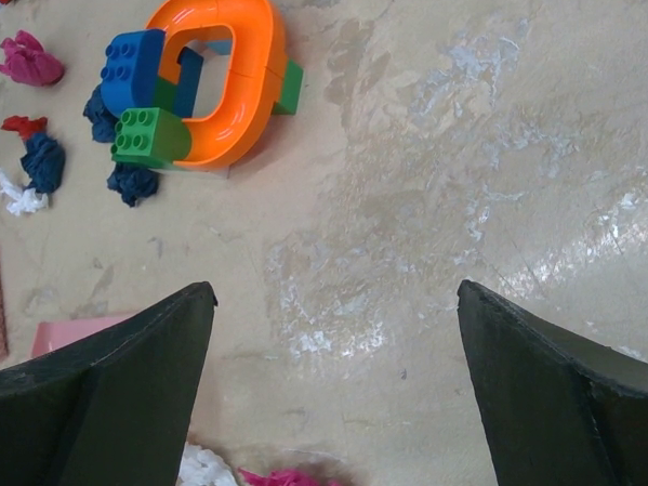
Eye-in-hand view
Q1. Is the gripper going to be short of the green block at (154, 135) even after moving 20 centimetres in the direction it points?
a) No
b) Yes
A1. a) No

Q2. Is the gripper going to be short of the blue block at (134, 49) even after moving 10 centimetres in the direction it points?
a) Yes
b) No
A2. a) Yes

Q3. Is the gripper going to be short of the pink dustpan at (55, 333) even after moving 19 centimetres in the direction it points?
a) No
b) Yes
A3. a) No

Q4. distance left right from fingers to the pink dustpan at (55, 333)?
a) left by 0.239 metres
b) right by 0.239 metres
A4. a) left by 0.239 metres

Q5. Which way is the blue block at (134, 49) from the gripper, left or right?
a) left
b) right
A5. a) left

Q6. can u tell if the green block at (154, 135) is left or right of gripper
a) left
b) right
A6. a) left

